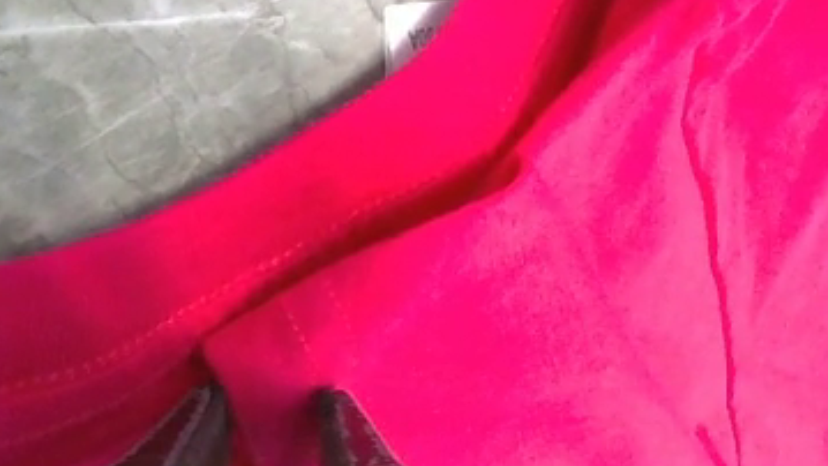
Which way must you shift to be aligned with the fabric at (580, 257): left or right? right
